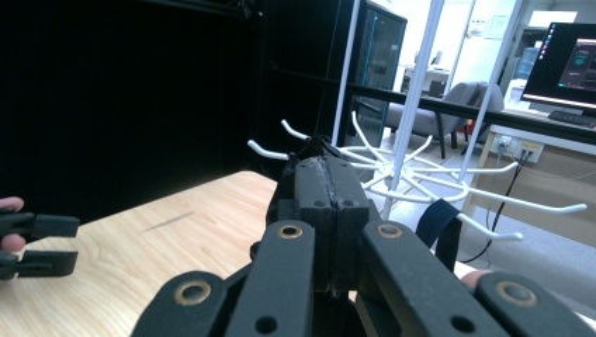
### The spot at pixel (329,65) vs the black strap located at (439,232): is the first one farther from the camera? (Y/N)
Y

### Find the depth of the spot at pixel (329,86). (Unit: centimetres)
It's 128.1 cm away.

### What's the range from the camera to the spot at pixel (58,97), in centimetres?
Close to 87.3 cm.

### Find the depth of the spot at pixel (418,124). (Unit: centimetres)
It's about 310.5 cm away.

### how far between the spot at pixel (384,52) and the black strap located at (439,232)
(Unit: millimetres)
I'd say 1731 mm.

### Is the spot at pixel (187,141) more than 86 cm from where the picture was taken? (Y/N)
Y

